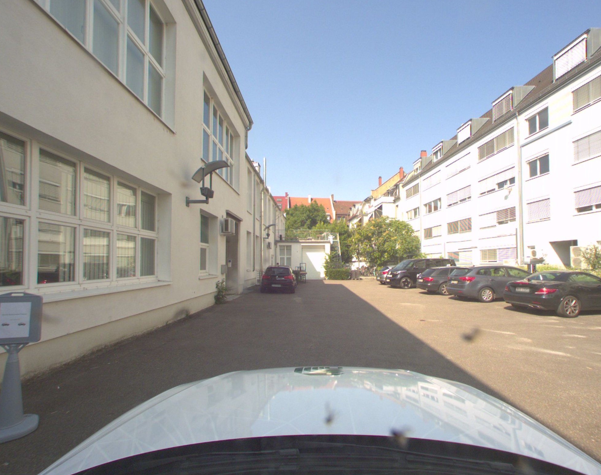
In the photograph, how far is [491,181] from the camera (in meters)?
24.7

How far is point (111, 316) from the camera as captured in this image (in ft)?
17.0

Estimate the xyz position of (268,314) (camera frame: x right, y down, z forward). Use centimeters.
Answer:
(-91, 221, 849)

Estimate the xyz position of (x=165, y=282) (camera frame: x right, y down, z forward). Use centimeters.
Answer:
(-325, 108, 727)

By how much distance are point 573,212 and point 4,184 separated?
24970 millimetres

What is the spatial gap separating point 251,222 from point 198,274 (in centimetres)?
1059

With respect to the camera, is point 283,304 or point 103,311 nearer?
point 103,311

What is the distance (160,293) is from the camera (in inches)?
268

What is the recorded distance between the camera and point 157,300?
21.9ft

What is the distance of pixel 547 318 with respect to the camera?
7764 mm

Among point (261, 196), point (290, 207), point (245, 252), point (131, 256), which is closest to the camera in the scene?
point (131, 256)

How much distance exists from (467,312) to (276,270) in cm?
886

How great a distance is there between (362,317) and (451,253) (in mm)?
27729

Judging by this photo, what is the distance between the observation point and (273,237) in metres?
30.2

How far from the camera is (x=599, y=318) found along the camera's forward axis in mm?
7471

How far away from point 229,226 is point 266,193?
603 inches

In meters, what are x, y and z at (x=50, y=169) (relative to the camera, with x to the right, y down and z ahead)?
(-3.89, -1.03, 4.90)

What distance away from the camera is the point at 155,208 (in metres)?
7.44

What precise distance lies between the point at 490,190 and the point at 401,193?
16.4 meters

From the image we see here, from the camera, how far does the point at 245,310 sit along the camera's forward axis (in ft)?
30.0

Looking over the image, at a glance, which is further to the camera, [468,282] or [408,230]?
[408,230]

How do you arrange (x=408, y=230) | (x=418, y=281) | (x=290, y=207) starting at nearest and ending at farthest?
(x=418, y=281)
(x=408, y=230)
(x=290, y=207)

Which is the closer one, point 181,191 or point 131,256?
point 131,256
